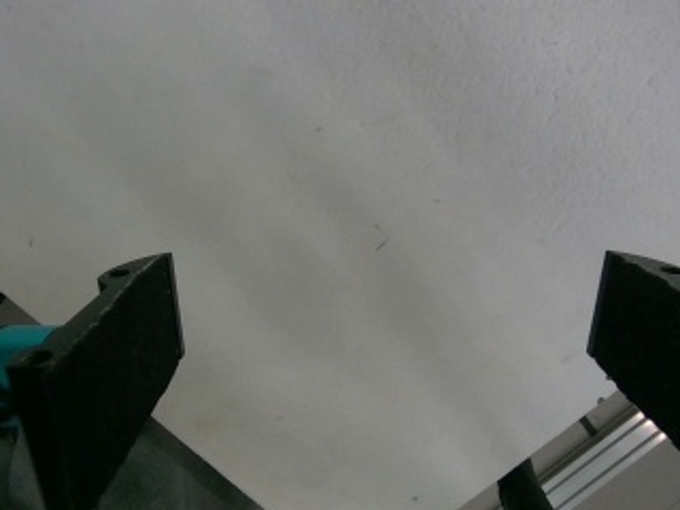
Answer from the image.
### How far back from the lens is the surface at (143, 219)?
13.9 cm

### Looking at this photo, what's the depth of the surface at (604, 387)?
17.0 cm

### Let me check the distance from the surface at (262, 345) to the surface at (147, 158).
6.8 cm

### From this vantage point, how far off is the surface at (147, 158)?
13.5 cm

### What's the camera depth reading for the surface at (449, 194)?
14.7 cm

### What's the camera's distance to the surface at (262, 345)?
15.2 cm

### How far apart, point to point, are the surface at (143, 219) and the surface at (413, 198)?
8.3 cm

